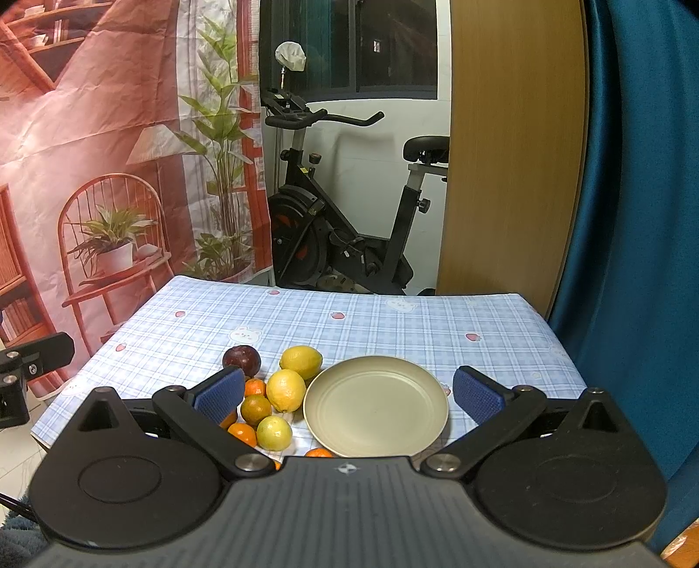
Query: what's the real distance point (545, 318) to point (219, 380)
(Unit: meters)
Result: ~0.783 m
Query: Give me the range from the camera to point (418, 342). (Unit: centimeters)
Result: ~56.2 cm
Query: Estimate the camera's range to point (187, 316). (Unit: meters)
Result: ~0.642 m
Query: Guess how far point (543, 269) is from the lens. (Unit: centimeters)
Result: ~64.1 cm
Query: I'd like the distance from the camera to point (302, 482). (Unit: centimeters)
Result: ~5.0 cm
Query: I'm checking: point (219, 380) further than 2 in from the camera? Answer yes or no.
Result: yes
